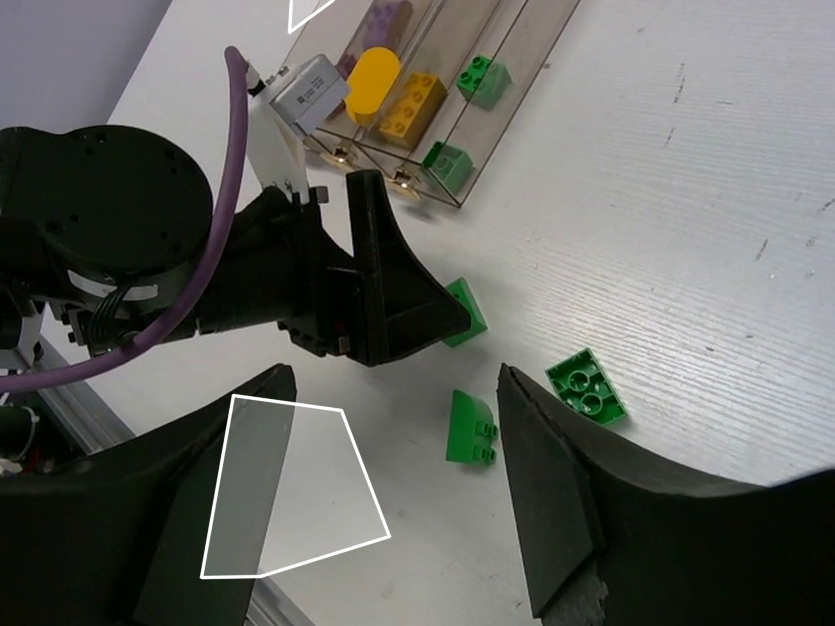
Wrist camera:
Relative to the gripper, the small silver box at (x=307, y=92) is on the left.
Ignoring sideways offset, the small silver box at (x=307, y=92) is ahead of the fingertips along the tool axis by 0.156 m.
